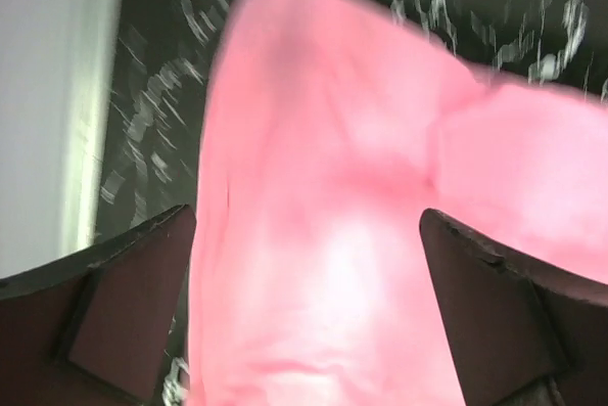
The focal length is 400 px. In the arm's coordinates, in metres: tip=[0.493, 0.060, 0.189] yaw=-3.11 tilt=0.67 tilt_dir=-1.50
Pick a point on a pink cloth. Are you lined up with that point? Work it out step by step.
Pink cloth: at (347, 125)
Going straight down, the gripper lands at: (316, 145)
Offset right in the picture ≈ 0.025 m
Offset up in the picture ≈ 0.016 m
Picture right, in the arm's axes = (cos(yaw), sin(yaw)) = (cos(-3.11), sin(-3.11)) = (-1.000, -0.032)
Picture up, in the arm's axes = (-sin(yaw), cos(yaw)) = (0.032, -1.000)
Move = offset right × picture right + offset up × picture up = 0.025 × (-1.000, -0.032) + 0.016 × (0.032, -1.000) = (-0.024, -0.017) m
New position = tip + move = (0.493, 0.060) + (-0.024, -0.017) = (0.469, 0.043) m
Length of the move = √((-0.024)² + (-0.017)²) = 0.029 m
Lined up (within 0.02 m)? 0.029 ≥ 0.02, so no
